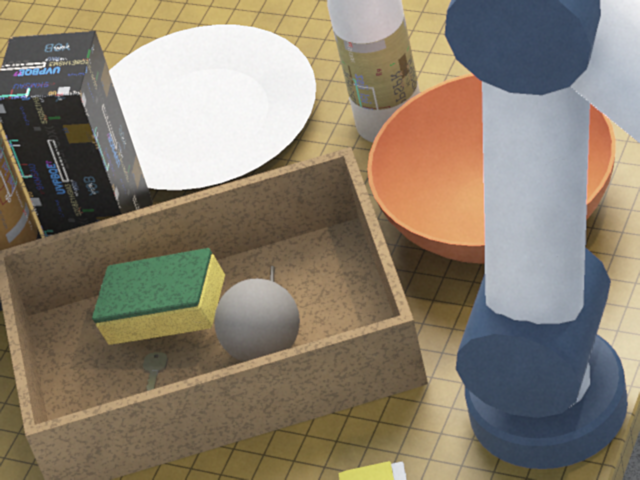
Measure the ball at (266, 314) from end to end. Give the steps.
Actual span: about 6.6 cm
Edge pixels: (215, 330), (296, 305)
Apparent span = sqrt((296 - 215)^2 + (330 - 305)^2) = 85 px
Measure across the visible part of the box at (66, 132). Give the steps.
Actual span: about 16.1 cm
Edge pixels: (34, 35), (96, 221)
Apparent span = sqrt((96 - 34)^2 + (221 - 35)^2) = 196 px
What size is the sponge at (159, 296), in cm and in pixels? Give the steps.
Actual span: about 10.1 cm
Edge pixels: (95, 307), (221, 286)
Apparent span = sqrt((221 - 95)^2 + (307 - 286)^2) = 128 px
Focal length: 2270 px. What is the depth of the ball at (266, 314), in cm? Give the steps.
Distance from the camera = focal length * actual span / apparent span = 2270 * 6.6 / 85 = 176.3 cm
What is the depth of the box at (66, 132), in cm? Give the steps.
Distance from the camera = focal length * actual span / apparent span = 2270 * 16.1 / 196 = 186.5 cm
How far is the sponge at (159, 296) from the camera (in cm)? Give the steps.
Distance from the camera = focal length * actual span / apparent span = 2270 * 10.1 / 128 = 179.1 cm
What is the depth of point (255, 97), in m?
2.00
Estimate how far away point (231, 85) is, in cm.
201.4
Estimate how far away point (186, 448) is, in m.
1.73
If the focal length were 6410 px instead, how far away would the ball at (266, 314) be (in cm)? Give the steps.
Distance from the camera = focal length * actual span / apparent span = 6410 * 6.6 / 85 = 497.7 cm
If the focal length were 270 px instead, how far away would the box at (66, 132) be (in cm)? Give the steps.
Distance from the camera = focal length * actual span / apparent span = 270 * 16.1 / 196 = 22.2 cm
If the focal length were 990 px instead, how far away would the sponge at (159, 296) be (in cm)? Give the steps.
Distance from the camera = focal length * actual span / apparent span = 990 * 10.1 / 128 = 78.1 cm
